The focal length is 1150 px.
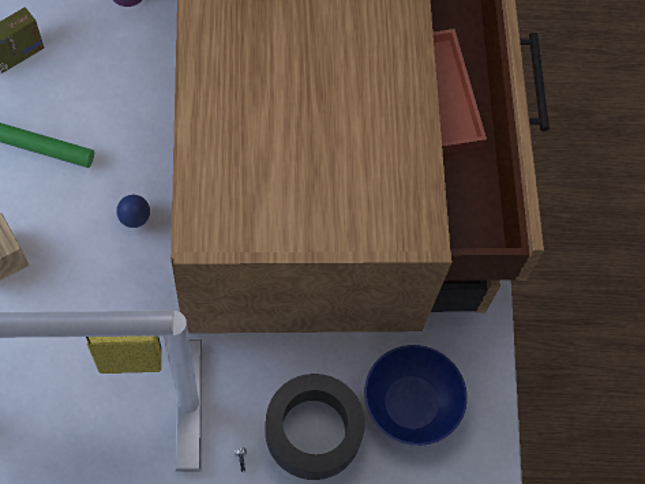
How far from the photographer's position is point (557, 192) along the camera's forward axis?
86.83 inches

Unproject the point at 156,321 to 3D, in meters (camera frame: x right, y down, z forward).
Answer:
(-0.158, 0.075, 1.091)

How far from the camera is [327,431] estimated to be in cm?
138.5

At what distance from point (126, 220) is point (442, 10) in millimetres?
485

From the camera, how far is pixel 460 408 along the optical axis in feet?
4.505

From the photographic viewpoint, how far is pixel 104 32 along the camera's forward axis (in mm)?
1585

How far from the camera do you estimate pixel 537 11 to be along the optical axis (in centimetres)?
236.5

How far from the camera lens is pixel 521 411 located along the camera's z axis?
6.677ft

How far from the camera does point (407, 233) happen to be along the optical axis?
1.238m

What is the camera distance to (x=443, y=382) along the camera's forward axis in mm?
1402

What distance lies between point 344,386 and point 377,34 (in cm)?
41.3

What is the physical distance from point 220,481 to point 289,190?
14.33 inches

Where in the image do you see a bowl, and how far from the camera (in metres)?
[415, 394], 1.405 metres

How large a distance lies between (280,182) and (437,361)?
315 millimetres

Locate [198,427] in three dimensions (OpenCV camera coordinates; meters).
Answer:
(-0.147, 0.220, 1.366)
